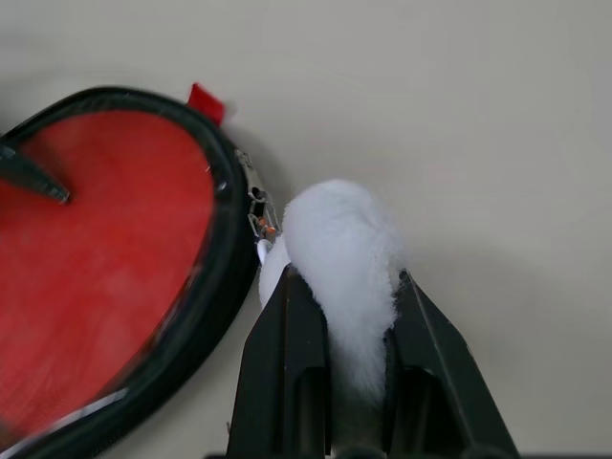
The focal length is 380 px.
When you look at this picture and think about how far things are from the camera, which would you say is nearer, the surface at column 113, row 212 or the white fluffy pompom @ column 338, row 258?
Of the surface at column 113, row 212 and the white fluffy pompom @ column 338, row 258, the lower depth value goes to the white fluffy pompom @ column 338, row 258.
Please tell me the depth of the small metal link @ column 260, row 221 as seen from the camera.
In this image, the depth of the small metal link @ column 260, row 221 is roughly 6.6 inches.
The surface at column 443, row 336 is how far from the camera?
The picture puts the surface at column 443, row 336 at a depth of 2.5 inches.
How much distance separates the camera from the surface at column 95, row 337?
The depth of the surface at column 95, row 337 is 6.1 inches.
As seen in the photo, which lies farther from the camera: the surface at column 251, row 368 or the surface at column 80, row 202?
Seen from the camera, of the surface at column 251, row 368 and the surface at column 80, row 202 the further one is the surface at column 80, row 202.
